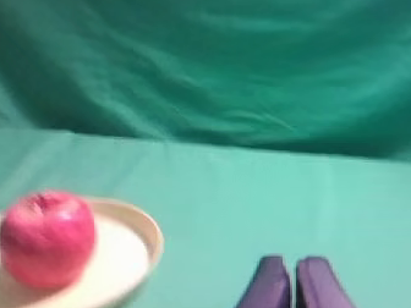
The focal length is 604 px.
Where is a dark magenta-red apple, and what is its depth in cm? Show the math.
Location: (47, 239)
Opposite edges: (47, 192), (47, 291)
Span in pixels = 291 - 192 = 99 px
Actual span ≈ 8.1 cm
Depth = focal length · actual span / span in pixels = 604 · 8.1 / 99 = 49.4 cm
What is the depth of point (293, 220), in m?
0.62
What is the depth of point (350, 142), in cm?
78.5
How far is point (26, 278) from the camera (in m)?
0.49
